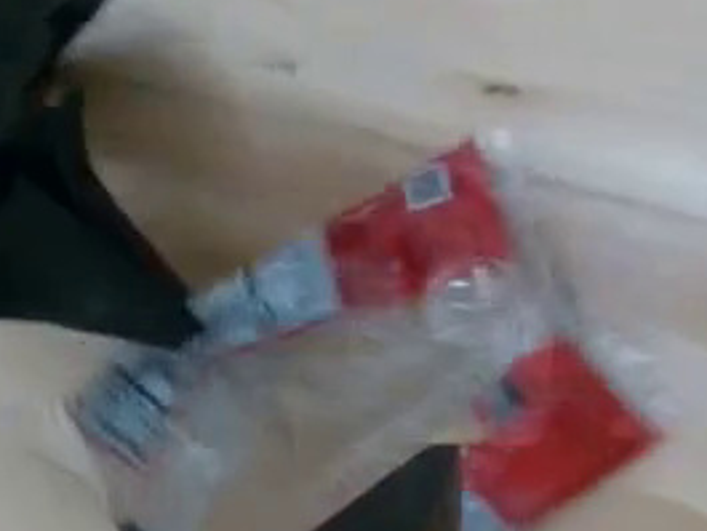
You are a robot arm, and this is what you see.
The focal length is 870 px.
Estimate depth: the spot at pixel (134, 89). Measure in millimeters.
320 millimetres
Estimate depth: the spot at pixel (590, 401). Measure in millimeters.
223 millimetres
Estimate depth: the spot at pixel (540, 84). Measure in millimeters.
246 millimetres
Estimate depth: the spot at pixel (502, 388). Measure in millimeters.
232 millimetres
